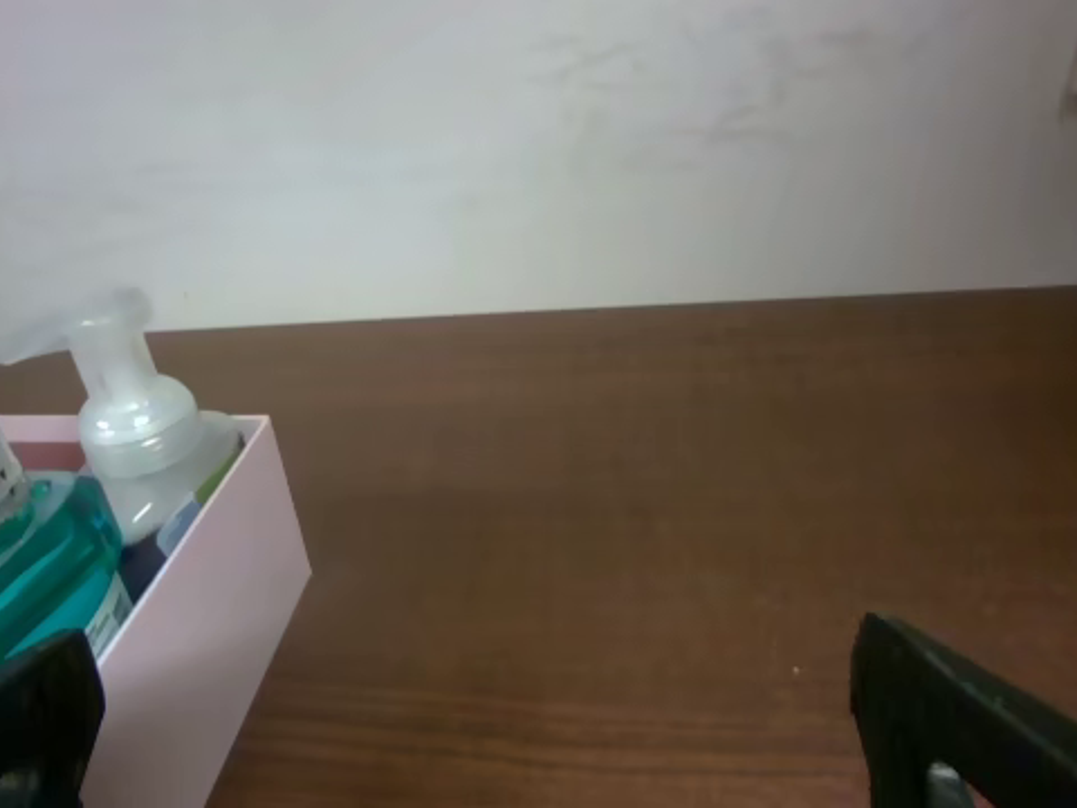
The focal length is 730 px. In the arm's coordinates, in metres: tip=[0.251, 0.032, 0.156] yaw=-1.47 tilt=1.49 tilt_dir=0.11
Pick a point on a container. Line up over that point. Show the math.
Container: at (221, 595)
Going straight down, the gripper lands: below the image
Error right in the image ≈ -0.099 m
Error up in the image ≈ 0.138 m
Image right, in the arm's axes = (cos(yaw), sin(yaw)) = (cos(-1.47), sin(-1.47)) = (0.101, -0.995)
Image up, in the arm's axes = (-sin(yaw), cos(yaw)) = (0.995, 0.101)
Move = error right × image right + error up × image up = -0.099 × (0.101, -0.995) + 0.138 × (0.995, 0.101) = (0.127, 0.112) m
New position = tip + move = (0.251, 0.032) + (0.127, 0.112) = (0.378, 0.144) m
Distance to move = √(0.127² + 0.112²) = 0.169 m
Lined up already (within 0.02 m)? 0.169 ≥ 0.02, so no
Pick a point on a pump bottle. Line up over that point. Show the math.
Pump bottle: at (131, 427)
Going straight down, the gripper lands: below the image
Error right in the image ≈ -0.117 m
Error up in the image ≈ 0.152 m
Image right, in the arm's axes = (cos(yaw), sin(yaw)) = (cos(-1.47), sin(-1.47)) = (0.101, -0.995)
Image up, in the arm's axes = (-sin(yaw), cos(yaw)) = (0.995, 0.101)
Move = error right × image right + error up × image up = -0.117 × (0.101, -0.995) + 0.152 × (0.995, 0.101) = (0.139, 0.132) m
New position = tip + move = (0.251, 0.032) + (0.139, 0.132) = (0.390, 0.164) m
Distance to move = √(0.139² + 0.132²) = 0.192 m
Lined up already (within 0.02 m)? 0.192 ≥ 0.02, so no
